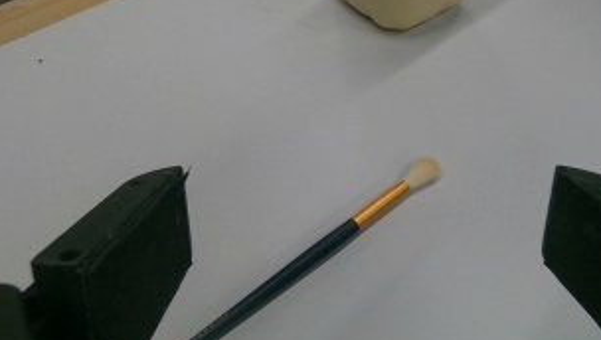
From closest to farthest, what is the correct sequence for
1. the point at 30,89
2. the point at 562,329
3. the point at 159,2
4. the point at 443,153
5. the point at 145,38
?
1. the point at 562,329
2. the point at 443,153
3. the point at 30,89
4. the point at 145,38
5. the point at 159,2

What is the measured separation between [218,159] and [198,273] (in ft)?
0.224

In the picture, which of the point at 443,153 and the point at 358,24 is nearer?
the point at 443,153

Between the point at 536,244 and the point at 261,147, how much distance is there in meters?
0.152

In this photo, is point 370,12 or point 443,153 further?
point 370,12

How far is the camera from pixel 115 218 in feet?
0.247

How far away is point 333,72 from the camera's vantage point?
0.924 ft

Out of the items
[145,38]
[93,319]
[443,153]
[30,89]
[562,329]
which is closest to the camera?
[93,319]

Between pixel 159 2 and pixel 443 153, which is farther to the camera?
pixel 159 2

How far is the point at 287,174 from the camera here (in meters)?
0.236

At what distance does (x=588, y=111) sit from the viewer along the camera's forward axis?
0.247 meters

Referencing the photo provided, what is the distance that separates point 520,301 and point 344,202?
9.3 centimetres

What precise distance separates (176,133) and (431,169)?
149 millimetres

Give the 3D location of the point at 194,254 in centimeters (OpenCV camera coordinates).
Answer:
(-5.1, 4.1, 21.3)

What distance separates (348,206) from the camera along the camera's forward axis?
22.1 centimetres

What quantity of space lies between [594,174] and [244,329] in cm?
15.2

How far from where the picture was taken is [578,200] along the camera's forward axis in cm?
8.2

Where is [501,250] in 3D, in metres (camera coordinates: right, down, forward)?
(0.096, 0.038, 0.201)

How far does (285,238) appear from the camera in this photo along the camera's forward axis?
8.41 inches

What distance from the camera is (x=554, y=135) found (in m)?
0.238

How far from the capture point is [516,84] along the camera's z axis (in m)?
0.264

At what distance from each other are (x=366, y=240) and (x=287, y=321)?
0.175 ft

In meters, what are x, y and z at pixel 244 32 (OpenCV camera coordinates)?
(-0.041, -0.100, 0.313)
